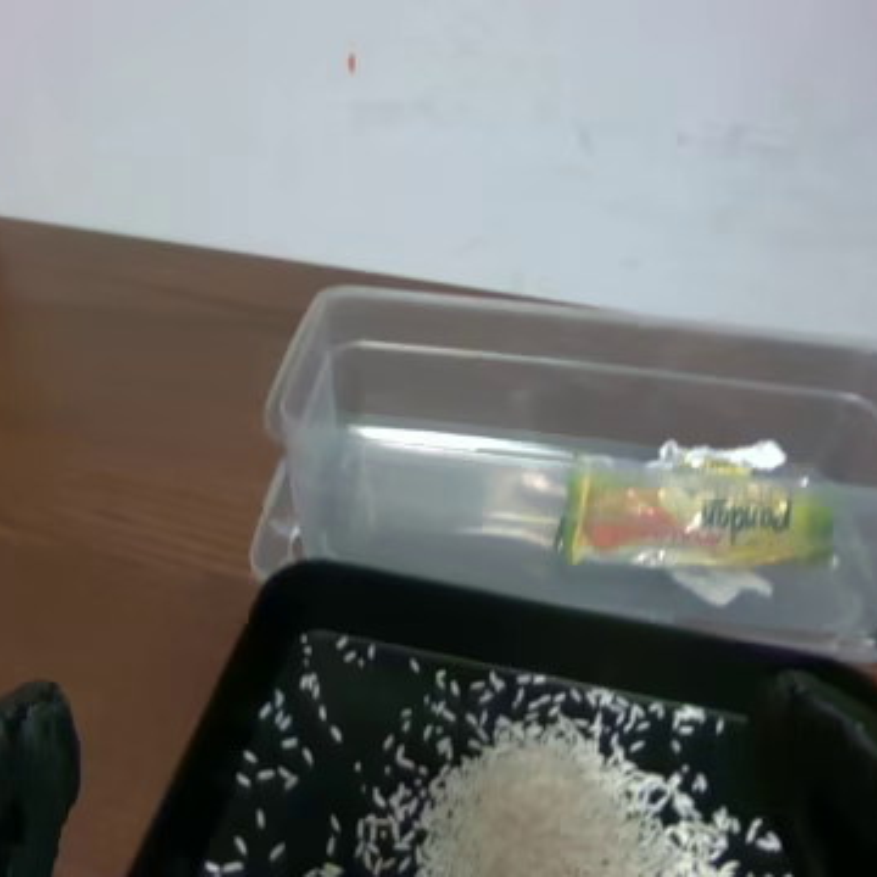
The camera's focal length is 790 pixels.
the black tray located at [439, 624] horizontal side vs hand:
Right
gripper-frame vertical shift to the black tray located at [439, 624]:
Down: 16.4 cm
